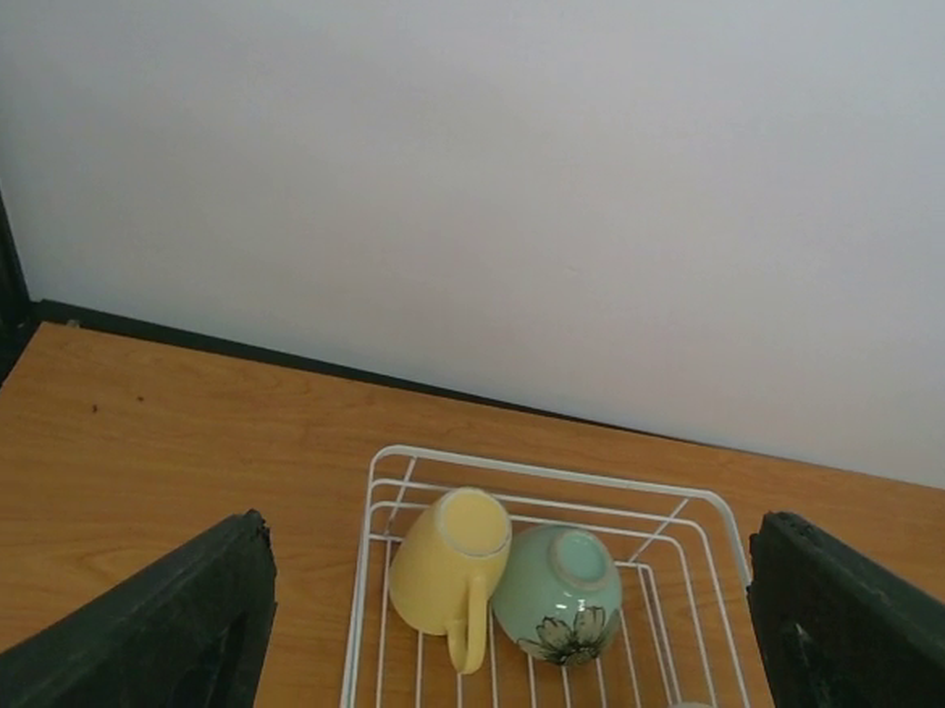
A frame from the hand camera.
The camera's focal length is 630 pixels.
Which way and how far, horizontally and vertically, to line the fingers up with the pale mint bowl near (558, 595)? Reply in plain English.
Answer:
40mm to the right and 329mm down in the gripper's frame.
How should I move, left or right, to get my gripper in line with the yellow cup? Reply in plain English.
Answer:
Left, judging by the image.
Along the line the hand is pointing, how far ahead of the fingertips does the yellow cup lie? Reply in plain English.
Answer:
Roughly 254mm.
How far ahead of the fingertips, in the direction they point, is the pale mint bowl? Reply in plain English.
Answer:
287mm more.
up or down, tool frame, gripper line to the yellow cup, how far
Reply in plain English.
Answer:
Move 261mm down.
